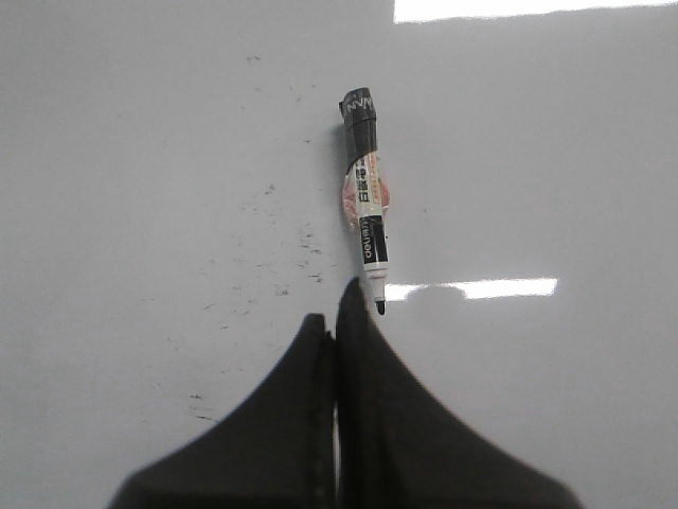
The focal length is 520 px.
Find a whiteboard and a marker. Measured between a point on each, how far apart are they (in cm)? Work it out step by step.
Whiteboard: pixel (139, 159), depth ≈ 34.3 cm
Marker: pixel (362, 203), depth ≈ 31.2 cm
Difference in the image plane ≈ 14.9 cm
Depth difference = 34.3 − 31.2 = 3.1 cm
Total distance = √(difference in the image plane² + depth difference²) = √(14.9² + 3.1²) = 15.2 cm
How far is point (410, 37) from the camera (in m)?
0.35
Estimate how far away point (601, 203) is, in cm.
33.6
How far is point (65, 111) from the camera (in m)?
0.35
